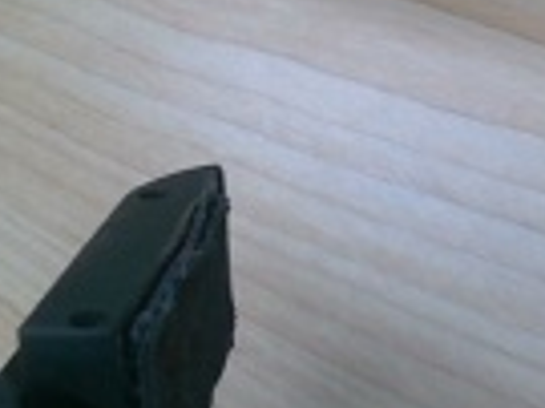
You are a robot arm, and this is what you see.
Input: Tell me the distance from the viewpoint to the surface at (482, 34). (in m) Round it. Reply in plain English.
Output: The surface at (482, 34) lies at roughly 0.14 m from the camera.
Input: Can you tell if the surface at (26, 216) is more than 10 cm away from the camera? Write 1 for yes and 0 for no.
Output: 1
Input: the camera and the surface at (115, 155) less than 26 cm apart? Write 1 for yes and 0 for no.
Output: 1
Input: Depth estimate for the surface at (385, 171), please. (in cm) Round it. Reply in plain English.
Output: From the viewpoint of this photo, the surface at (385, 171) is 13 cm away.
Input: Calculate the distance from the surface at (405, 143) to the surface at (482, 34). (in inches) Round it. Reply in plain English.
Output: The distance separating the surface at (405, 143) and the surface at (482, 34) is roughly 1 in.
